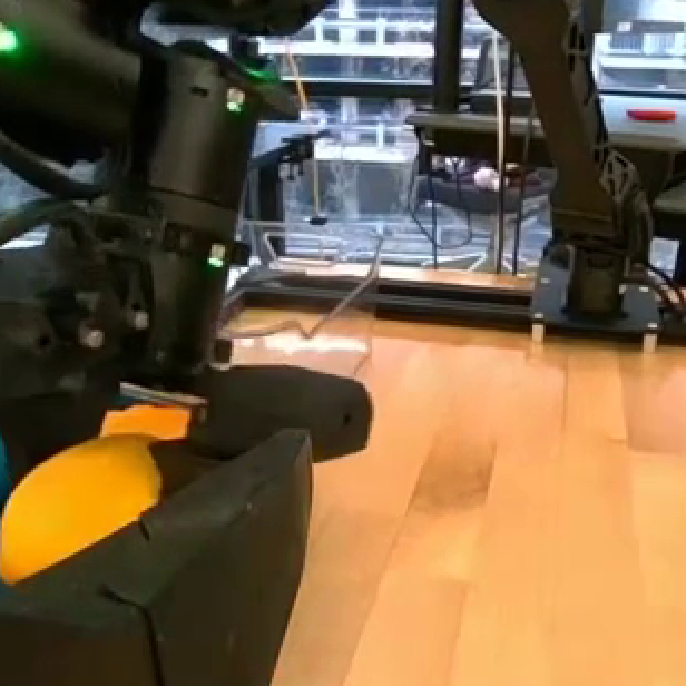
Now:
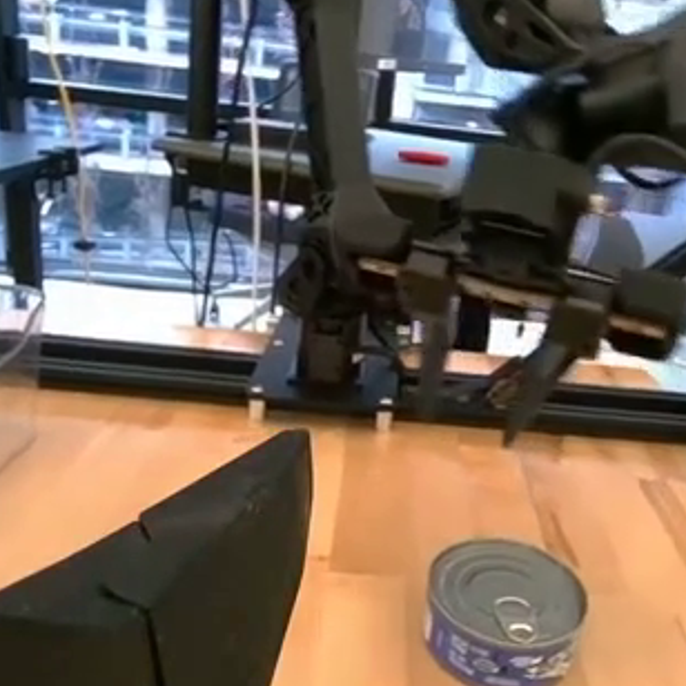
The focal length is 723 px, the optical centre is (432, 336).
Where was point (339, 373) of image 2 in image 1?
[608, 301]
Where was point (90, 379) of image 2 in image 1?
[401, 309]
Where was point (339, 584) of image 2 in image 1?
[643, 461]
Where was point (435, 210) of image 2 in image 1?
[669, 163]
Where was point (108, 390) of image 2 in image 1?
[414, 319]
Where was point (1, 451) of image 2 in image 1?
[356, 356]
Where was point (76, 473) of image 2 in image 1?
[411, 375]
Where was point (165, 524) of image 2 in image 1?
on the gripper
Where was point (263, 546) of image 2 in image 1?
on the gripper
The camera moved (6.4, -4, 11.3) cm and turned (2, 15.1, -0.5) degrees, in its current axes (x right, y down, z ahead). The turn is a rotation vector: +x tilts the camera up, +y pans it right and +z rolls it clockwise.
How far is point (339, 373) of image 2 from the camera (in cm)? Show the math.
Same point in image 1: (608, 301)
Lens distortion: small
Corrected for the turn = (608, 301) rotated by (-2, -15.1, 0.5) degrees = (414, 328)
Disparity in x = 414 - 339 = 75 px
Pixels from centre = 414 - 432 = -18 px
Depth = (focal length * move right - pixels from centre * move ahead) / disparity = (723 * 6.4 - (-18) * 11.3) / 75 = (4627.2 - (-203.4)) / 75 = 4830.6 / 75 = 64.4 cm
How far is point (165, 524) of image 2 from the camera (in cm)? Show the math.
Same point in image 1: it moves with the camera, so can't triangulate
Estimated depth ≈ 7.4 cm
